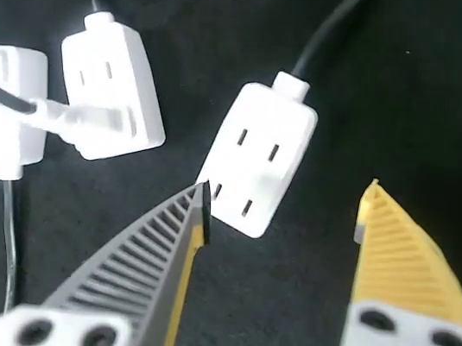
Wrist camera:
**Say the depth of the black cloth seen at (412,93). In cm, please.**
Approximately 14.3 centimetres

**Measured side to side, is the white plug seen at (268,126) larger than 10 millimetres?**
Yes

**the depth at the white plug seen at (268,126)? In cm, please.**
Approximately 12.6 centimetres

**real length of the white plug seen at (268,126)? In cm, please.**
Approximately 5.3 centimetres

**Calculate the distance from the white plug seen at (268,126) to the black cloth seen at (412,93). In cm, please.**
Approximately 5.8 centimetres

